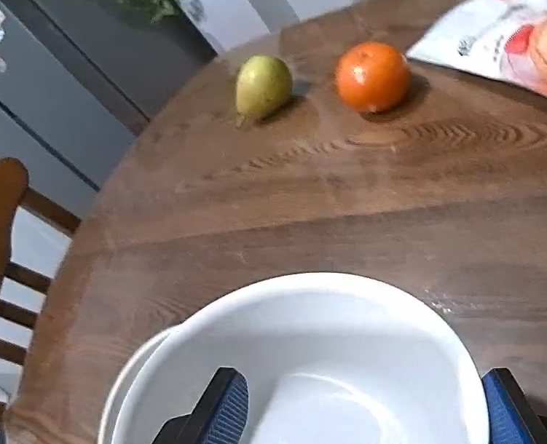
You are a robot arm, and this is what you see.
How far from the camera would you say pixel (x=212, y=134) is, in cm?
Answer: 48.7 cm.
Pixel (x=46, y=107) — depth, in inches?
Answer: 46.9 in.
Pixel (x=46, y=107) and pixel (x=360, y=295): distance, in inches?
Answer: 52.2 in.
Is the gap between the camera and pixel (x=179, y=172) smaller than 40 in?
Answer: Yes.
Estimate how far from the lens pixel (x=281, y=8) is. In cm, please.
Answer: 134.9 cm.
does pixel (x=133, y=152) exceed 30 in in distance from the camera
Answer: No.
